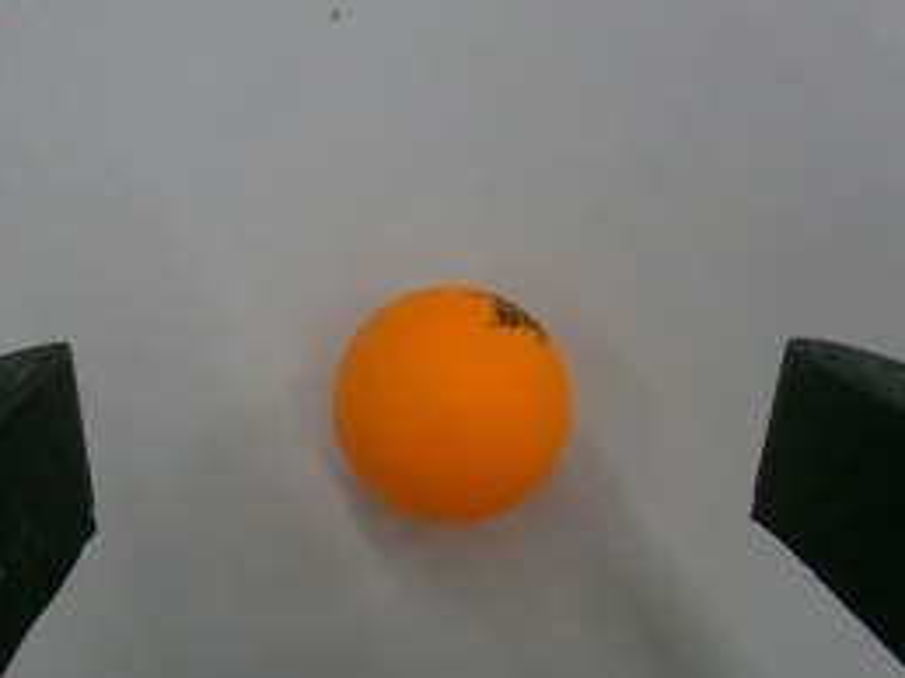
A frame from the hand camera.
Check whether the orange ball @ x=449, y=382 measures more than 5.8 centimeters from side to side. Reply YES or NO. -> NO
From this vantage point, how far off is the orange ball @ x=449, y=382? -> 11.6 centimeters
